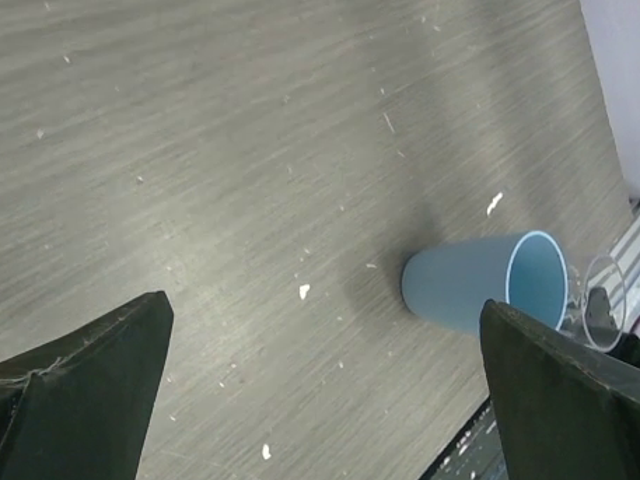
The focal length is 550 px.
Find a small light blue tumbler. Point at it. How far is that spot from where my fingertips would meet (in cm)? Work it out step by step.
Where the fingertips would meet: at (324, 305), depth ≈ 14.9 cm
Small light blue tumbler: at (448, 281), depth ≈ 39.1 cm
Forward = object depth - fingertip depth = 39.1 - 14.9 = 24.2 cm
Right of the fingertips ≈ 8.5 cm
Down from the fingertips ≈ 1.1 cm
Total distance = √(forward² + right² + down²) = √(24.2² + 8.5² + 1.1²) = 25.7 cm
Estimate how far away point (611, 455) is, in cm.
8.1
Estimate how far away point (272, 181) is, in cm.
36.0
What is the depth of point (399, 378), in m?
0.43
